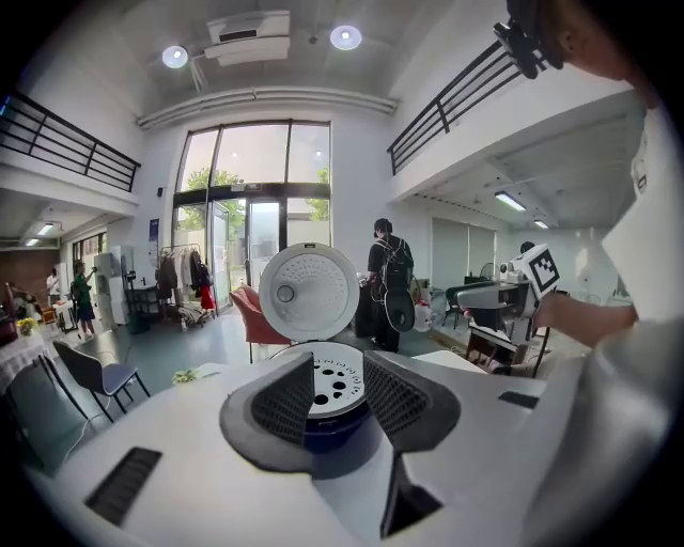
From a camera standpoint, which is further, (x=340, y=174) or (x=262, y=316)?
(x=340, y=174)

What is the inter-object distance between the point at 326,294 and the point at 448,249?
4.238 metres

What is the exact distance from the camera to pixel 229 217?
9.591ft

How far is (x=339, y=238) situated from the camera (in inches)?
119.67

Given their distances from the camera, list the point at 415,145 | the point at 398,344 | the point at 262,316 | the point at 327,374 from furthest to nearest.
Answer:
the point at 415,145
the point at 398,344
the point at 262,316
the point at 327,374

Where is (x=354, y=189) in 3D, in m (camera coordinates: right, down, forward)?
(0.350, -1.678, 2.974)

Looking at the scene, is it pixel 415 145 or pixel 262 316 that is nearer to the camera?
pixel 262 316

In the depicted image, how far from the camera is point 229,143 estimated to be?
2.554 meters

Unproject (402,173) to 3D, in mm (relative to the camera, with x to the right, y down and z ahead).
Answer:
(1198, -1833, 2540)

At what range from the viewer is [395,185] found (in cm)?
280.8

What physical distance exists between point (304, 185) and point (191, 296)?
3.082 metres

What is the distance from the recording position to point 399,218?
10.309ft

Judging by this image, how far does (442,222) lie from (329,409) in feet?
14.387

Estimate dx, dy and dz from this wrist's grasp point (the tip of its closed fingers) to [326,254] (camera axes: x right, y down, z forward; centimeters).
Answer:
(-3.5, -10.4, 31.6)

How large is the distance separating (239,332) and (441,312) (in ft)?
13.018

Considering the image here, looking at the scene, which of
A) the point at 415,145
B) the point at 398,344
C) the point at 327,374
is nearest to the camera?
the point at 327,374

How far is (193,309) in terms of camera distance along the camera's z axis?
2365 millimetres

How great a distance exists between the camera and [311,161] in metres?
3.006

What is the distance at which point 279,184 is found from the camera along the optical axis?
2.871 metres

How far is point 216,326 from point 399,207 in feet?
14.010

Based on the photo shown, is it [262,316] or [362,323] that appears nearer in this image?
[262,316]

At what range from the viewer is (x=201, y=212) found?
258.1cm

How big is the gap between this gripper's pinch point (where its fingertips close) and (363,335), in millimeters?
2439

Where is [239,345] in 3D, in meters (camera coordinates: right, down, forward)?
(-1.378, 1.026, 1.987)

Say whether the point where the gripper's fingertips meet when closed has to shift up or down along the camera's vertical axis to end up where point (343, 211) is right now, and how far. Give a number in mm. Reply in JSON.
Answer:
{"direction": "up", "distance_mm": 1277}

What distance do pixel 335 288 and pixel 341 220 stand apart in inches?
109.84

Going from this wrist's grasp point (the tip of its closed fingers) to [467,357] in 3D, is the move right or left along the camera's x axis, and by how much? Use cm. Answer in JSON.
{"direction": "right", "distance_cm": 153.6}
